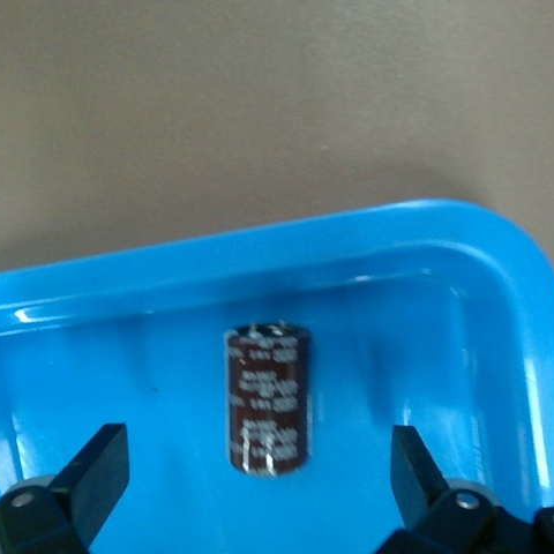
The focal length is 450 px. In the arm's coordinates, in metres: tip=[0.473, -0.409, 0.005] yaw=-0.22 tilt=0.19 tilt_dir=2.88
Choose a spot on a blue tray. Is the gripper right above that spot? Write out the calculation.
Blue tray: at (428, 300)
Spot straight below the gripper: (259, 451)
Gap right in the picture: about 0.061 m
Gap up in the picture: about 0.055 m
Picture right, in the arm's axes = (cos(yaw), sin(yaw)) = (cos(-0.22), sin(-0.22)) = (0.976, -0.218)
Picture up, in the arm's axes = (-sin(yaw), cos(yaw)) = (0.218, 0.976)
Move = gap right * picture right + gap up * picture up = 0.061 * (0.976, -0.218) + 0.055 * (0.218, 0.976) = (0.072, 0.040) m
Goal = tip + move = (0.473, -0.409) + (0.072, 0.040) = (0.545, -0.369) m
Length of the move = sqrt(0.072^2 + 0.040^2) = 0.082 m
Lined up (within 0.02 m)? 0.082 >= 0.02, so no
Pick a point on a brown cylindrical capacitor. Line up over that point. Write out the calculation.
Brown cylindrical capacitor: at (267, 354)
Spot straight below the gripper: (259, 451)
Gap right in the picture: about 0.008 m
Gap up in the picture: about 0.041 m
Picture right, in the arm's axes = (cos(yaw), sin(yaw)) = (cos(-0.22), sin(-0.22)) = (0.976, -0.218)
Picture up, in the arm's axes = (-sin(yaw), cos(yaw)) = (0.218, 0.976)
Move = gap right * picture right + gap up * picture up = 0.008 * (0.976, -0.218) + 0.041 * (0.218, 0.976) = (0.017, 0.038) m
Goal = tip + move = (0.473, -0.409) + (0.017, 0.038) = (0.490, -0.371) m
Length of the move = sqrt(0.017^2 + 0.038^2) = 0.042 m
Already lined up (within 0.02 m)? 0.042 >= 0.02, so no
